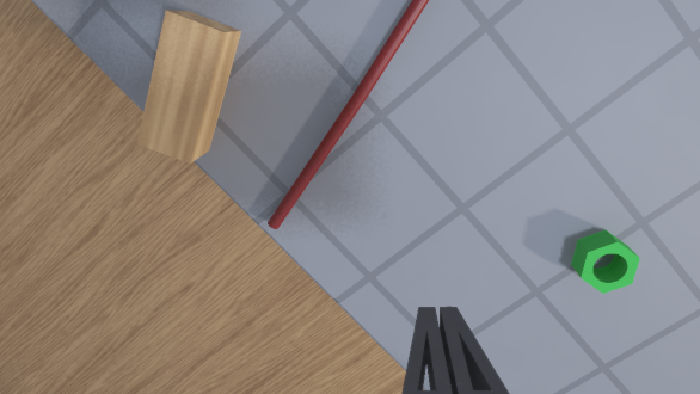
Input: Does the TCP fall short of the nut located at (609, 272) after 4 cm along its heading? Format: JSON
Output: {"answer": true}
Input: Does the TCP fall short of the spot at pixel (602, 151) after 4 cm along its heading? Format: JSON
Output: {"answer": true}
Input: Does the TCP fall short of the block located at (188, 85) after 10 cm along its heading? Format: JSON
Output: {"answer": false}
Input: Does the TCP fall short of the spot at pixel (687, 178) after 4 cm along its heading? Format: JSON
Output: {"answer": true}
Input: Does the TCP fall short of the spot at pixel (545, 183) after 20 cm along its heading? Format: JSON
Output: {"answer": false}
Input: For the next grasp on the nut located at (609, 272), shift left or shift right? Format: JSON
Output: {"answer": "right"}
